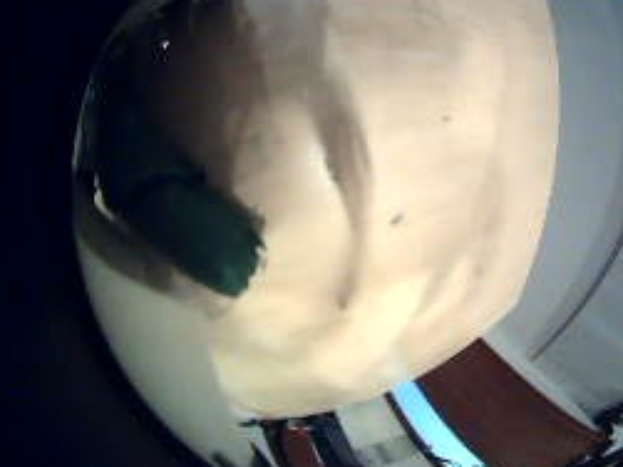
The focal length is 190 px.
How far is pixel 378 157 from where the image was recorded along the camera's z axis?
7.3 centimetres

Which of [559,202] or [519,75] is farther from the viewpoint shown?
[559,202]

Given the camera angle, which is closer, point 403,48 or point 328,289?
point 403,48

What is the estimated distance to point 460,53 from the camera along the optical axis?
4.2 centimetres

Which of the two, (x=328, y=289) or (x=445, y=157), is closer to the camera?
(x=445, y=157)

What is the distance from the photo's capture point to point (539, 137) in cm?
5.6

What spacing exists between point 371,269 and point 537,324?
4.203 ft

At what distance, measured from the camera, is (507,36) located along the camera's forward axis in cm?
2.5

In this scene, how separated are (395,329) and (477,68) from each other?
193 mm

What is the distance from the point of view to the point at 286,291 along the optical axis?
108 mm

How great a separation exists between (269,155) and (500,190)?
5.73 inches

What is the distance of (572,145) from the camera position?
11.5cm

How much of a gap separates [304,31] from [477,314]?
11.53 inches

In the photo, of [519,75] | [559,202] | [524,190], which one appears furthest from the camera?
[559,202]

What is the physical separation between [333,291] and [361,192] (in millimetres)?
59

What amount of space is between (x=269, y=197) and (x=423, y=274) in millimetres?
103

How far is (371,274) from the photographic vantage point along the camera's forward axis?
10.5 cm

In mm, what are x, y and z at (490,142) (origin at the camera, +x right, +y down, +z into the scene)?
(101, -52, 65)

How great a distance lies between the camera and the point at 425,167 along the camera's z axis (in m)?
0.07

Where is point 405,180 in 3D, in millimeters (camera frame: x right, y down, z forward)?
(43, -25, 78)

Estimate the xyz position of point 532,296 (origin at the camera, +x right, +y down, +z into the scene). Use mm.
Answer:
(1015, 436, 491)

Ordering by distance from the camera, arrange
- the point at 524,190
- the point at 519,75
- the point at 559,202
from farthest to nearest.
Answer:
1. the point at 559,202
2. the point at 524,190
3. the point at 519,75

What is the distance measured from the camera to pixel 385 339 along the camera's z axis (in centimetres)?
14.4
